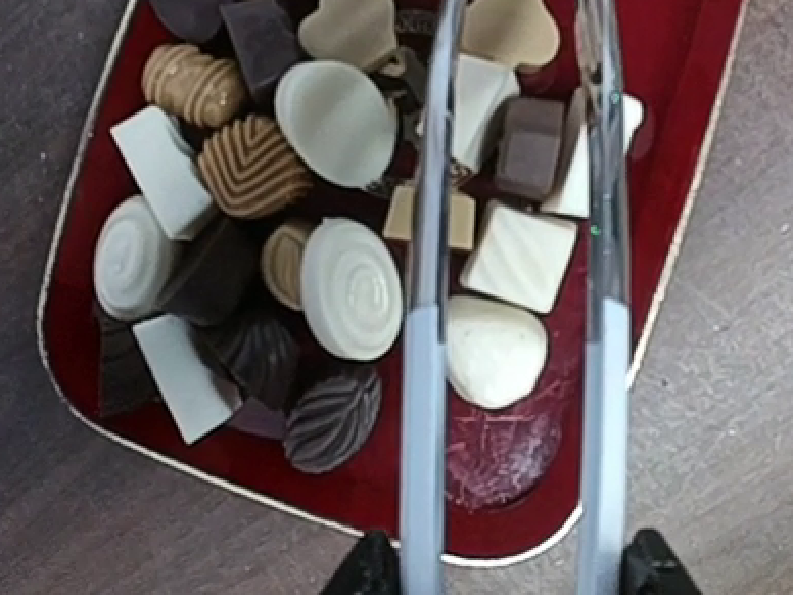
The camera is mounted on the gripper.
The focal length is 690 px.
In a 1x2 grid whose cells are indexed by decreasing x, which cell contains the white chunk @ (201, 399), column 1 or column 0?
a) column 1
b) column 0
a
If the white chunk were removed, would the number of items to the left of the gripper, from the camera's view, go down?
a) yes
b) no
a
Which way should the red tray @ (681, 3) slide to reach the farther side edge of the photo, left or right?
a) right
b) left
b
